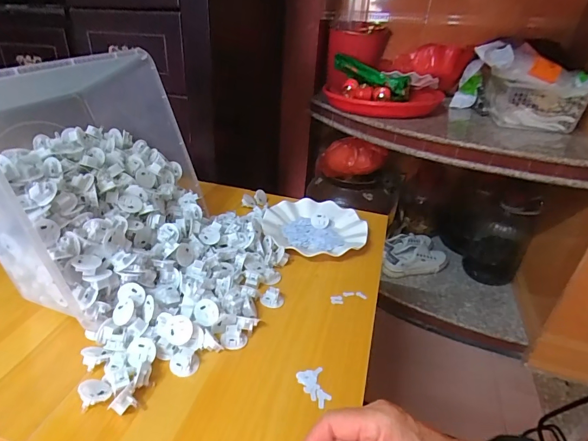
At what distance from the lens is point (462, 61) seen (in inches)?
47.35

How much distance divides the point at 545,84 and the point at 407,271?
0.649 metres

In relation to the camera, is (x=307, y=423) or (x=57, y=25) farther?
(x=57, y=25)

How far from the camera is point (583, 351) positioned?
1.030 m

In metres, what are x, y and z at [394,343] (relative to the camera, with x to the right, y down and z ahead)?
(0.303, 0.374, 1.172)

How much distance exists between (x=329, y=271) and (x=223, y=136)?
1.051 meters

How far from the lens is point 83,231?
443 mm

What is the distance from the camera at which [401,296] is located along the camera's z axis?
1236 mm

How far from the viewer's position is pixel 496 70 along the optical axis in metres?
0.965

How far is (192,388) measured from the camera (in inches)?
15.82

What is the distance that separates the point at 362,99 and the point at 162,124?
0.648 m

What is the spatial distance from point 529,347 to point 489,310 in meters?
0.143

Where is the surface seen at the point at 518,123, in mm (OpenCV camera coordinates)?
(573, -249, 1017)

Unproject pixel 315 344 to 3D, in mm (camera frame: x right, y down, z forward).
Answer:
(26, 156, 476)

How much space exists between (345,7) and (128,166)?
38.00 inches

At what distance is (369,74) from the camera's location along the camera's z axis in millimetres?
1159

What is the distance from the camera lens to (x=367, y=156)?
4.002 feet

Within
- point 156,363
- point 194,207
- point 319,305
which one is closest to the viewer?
point 156,363

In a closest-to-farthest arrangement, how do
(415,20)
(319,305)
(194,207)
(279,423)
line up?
(279,423), (319,305), (194,207), (415,20)

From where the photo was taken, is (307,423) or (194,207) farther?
(194,207)

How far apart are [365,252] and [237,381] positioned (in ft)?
1.053

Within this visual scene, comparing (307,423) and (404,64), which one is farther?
(404,64)

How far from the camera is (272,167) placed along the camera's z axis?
1712 millimetres
